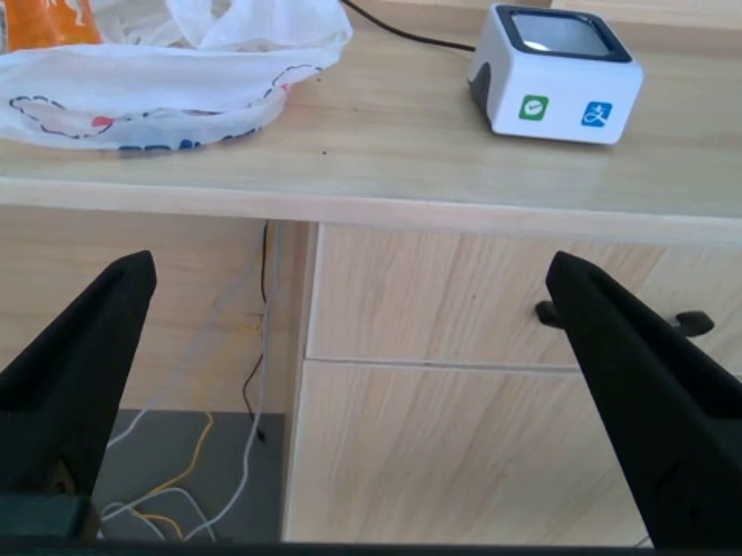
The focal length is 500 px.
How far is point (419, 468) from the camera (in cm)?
49.8
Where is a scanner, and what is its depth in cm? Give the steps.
Pixel: (554, 70)
Edges: (471, 66), (642, 84)
Span in the image = √((642 − 471)² + (84 − 66)²) = 172 px
Physical span ≈ 12.1 cm
Distance from the camera = focal length × physical span / span in the image = 500 × 12.1 / 172 = 35.2 cm
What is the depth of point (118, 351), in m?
0.11
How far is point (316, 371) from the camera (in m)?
0.40
